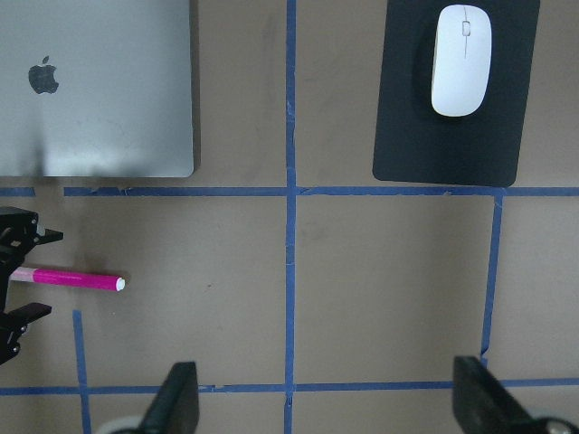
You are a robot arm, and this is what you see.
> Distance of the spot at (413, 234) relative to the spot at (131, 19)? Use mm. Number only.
379
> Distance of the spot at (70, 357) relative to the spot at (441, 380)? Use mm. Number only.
447
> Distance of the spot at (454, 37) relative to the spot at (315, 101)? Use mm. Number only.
154
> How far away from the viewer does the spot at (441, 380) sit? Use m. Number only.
0.517
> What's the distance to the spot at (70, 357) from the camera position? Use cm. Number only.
49.4
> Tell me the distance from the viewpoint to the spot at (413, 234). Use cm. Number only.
48.4
